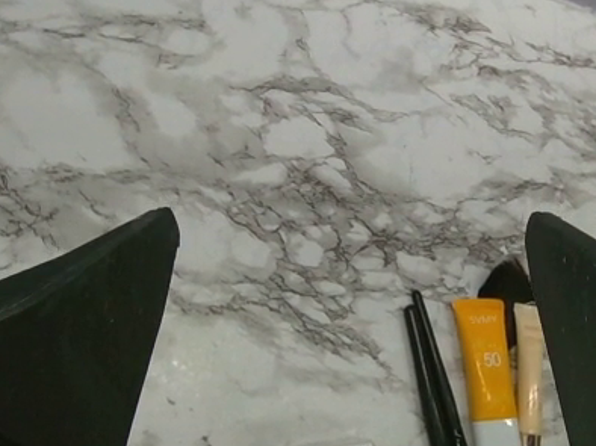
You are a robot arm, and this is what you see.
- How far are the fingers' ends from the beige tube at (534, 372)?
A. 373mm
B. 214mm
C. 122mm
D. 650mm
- A
